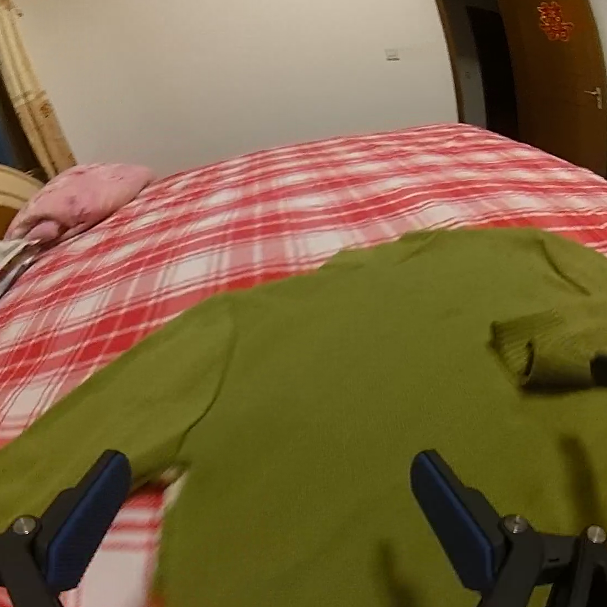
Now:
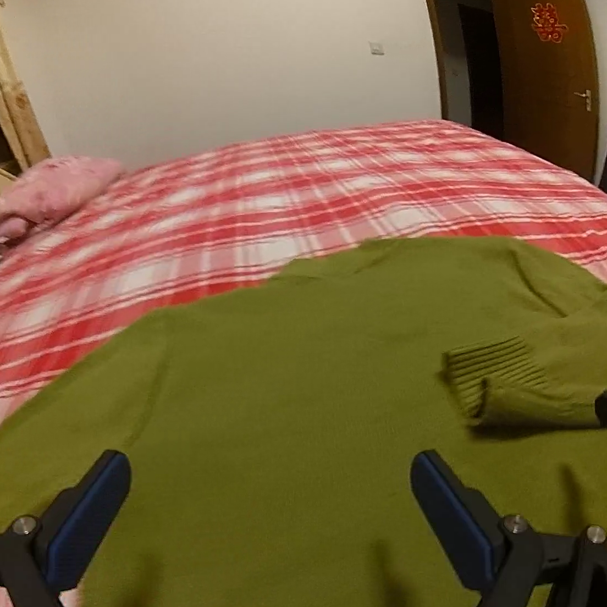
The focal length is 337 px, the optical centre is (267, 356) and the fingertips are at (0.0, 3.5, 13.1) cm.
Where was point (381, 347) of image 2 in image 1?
[433, 322]
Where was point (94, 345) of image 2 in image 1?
[151, 330]
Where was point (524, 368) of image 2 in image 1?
[559, 336]
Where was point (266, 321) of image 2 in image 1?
[326, 302]
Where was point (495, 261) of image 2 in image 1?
[525, 250]
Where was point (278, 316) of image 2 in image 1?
[336, 298]
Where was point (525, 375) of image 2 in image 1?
[561, 342]
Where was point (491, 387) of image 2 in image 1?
[535, 349]
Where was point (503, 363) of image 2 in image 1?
[542, 332]
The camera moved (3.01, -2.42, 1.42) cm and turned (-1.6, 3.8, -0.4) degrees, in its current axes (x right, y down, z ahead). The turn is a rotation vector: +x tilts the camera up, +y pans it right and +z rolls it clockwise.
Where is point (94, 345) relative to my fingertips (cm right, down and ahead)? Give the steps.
Match in image 1: (151, 330)
Lens distortion: too large to triangulate
Depth by eye ~ 29.1 cm
Right of the camera ~ -16.4 cm
Down from the camera ~ -1.1 cm
Offset = (right, down, depth) - fingertips = (-16.4, -1.1, 29.1) - (0.0, 3.5, 13.1) = (-16.4, -4.6, 16.0) cm
Between the fingers? no
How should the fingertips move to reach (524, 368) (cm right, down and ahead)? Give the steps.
Match in image 1: (559, 336)
Lens distortion: too large to triangulate
Depth by eye ~ 16.7 cm
Right of the camera ~ 16.2 cm
Down from the camera ~ 0.7 cm
Offset = (right, down, depth) - fingertips = (16.2, 0.7, 16.7) - (0.0, 3.5, 13.1) = (16.2, -2.8, 3.6) cm
Between the fingers? no
